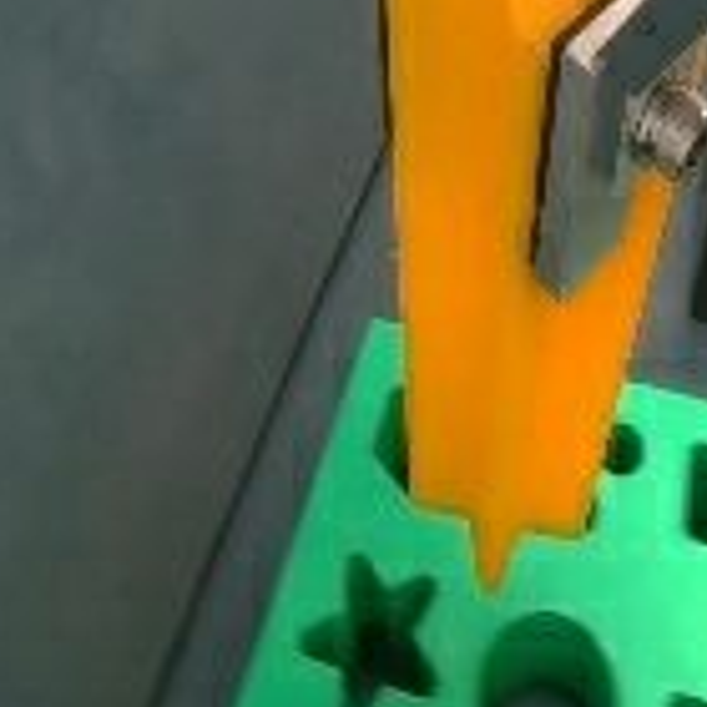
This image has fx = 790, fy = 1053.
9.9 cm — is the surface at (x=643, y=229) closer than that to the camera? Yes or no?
No.
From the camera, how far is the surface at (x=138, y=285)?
~39.8 cm.
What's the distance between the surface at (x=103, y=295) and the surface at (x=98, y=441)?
~5.3 cm.
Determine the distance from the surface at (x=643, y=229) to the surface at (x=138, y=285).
~29.4 cm.
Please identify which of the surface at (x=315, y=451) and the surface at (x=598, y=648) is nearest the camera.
The surface at (x=598, y=648).
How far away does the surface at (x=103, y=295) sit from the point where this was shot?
~38.5 cm.
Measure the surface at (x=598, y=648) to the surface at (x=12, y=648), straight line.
~23.2 cm.
